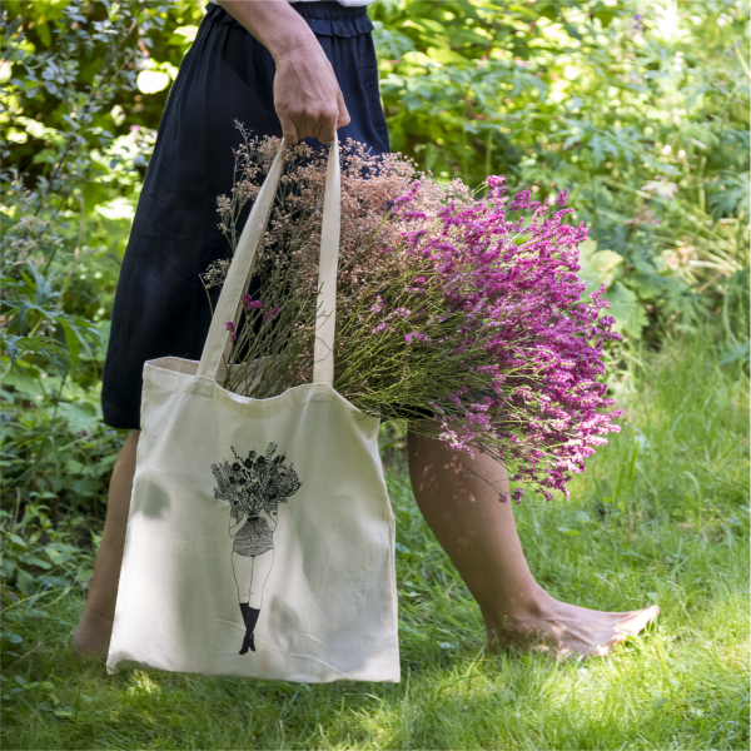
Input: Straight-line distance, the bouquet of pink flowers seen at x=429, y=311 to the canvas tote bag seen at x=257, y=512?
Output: 0.35 m
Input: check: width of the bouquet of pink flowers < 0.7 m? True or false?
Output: true
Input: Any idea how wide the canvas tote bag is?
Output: 0.33 m
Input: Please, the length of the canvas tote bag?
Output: 0.68 m
